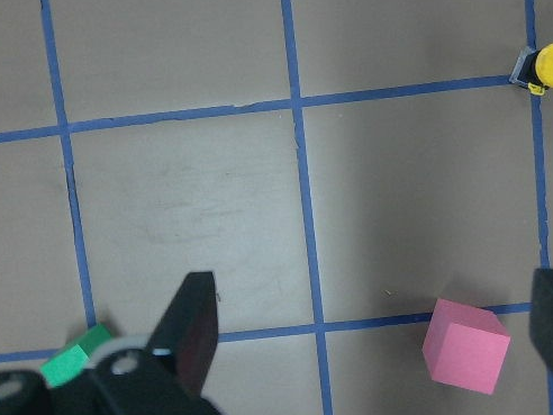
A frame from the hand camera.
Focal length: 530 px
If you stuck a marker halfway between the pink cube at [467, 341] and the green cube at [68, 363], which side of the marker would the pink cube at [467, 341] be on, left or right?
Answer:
right
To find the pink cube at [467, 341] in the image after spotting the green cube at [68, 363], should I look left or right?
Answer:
right
